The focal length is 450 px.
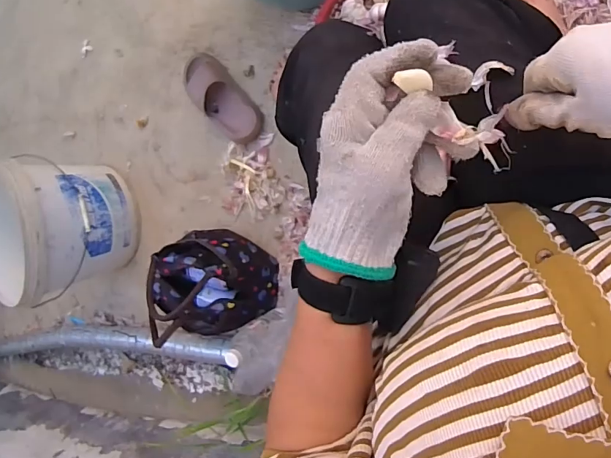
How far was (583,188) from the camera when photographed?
1.015 ft

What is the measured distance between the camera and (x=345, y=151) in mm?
258

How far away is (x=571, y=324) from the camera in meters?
0.187

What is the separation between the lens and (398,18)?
1.263ft

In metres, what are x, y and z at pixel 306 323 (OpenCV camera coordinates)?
(-0.001, 0.065, 0.306)

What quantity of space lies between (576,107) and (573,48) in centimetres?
3.7

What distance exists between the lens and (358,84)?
0.255 m

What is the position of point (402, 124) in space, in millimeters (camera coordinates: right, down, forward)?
(56, -61, 252)

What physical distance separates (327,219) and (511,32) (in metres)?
0.253

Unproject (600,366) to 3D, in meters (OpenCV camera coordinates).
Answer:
(0.124, 0.068, 0.163)

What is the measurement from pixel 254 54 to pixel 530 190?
0.726 m

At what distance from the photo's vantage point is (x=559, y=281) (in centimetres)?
21.2

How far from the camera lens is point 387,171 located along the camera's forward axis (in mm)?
250

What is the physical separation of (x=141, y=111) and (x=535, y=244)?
95.6cm

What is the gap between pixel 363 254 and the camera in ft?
0.914

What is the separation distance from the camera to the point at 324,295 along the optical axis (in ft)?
0.979
